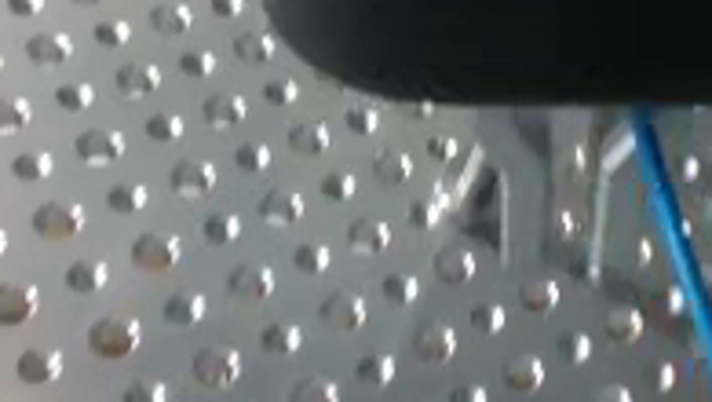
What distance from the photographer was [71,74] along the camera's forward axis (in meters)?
0.255

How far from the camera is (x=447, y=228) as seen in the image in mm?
250

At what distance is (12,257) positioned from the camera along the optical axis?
9.02 inches

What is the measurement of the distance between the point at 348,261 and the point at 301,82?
4.9 cm

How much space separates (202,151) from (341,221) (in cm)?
3.4

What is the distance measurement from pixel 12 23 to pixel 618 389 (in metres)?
0.157

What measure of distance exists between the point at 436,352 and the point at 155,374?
57 mm

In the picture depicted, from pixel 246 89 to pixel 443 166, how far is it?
0.161ft

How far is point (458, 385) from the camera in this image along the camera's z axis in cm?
22.9

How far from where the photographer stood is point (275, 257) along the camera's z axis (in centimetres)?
23.9

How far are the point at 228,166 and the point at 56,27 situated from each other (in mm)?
52

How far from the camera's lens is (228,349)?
22.5 cm

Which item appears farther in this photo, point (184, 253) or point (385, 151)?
point (385, 151)

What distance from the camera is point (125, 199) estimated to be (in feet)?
0.791

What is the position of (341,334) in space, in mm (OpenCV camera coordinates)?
(-3, 28, 231)

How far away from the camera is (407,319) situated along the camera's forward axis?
0.772 ft

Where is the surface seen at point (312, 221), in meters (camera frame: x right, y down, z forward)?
(-0.009, 0.004, 0.245)

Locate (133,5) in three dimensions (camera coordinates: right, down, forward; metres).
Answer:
(-0.052, -0.046, 0.269)

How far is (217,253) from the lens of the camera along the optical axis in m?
0.237
